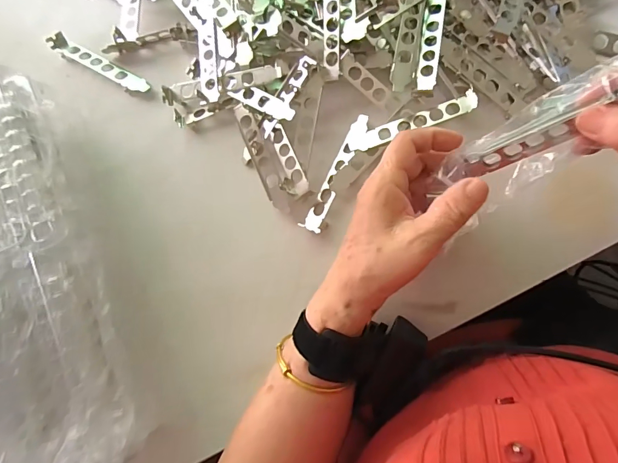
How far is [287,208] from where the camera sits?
359 millimetres

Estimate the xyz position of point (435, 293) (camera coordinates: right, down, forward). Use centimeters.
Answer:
(11.6, 5.5, 33.9)

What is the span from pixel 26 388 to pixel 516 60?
484mm

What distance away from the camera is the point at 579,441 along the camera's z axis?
0.18 m

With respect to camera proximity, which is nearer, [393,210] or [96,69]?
[393,210]

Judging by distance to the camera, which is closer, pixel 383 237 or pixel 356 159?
pixel 383 237

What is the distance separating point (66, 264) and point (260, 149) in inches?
7.25

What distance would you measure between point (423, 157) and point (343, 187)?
0.08 m

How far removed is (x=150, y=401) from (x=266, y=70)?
0.33 metres

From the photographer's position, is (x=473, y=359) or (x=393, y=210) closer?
(x=393, y=210)

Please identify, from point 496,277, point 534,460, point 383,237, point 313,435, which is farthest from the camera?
point 496,277

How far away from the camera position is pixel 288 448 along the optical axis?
0.966 ft

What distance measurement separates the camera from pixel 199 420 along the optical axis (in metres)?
0.42

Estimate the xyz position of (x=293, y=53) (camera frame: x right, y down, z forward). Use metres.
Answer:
(-0.014, -0.177, 0.370)

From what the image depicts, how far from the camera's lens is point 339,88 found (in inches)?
14.01

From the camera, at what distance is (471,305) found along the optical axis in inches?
13.15

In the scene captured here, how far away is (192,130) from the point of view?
15.57 inches

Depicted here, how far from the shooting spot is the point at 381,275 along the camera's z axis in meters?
0.26

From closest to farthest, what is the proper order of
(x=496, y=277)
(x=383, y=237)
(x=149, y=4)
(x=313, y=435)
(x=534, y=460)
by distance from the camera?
(x=534, y=460) < (x=383, y=237) < (x=313, y=435) < (x=496, y=277) < (x=149, y=4)

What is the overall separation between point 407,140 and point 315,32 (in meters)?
0.17

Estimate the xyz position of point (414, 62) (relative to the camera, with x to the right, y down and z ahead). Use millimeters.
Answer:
(96, -152, 324)

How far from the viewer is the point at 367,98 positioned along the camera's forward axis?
35.3 cm

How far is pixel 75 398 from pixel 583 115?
0.41 m
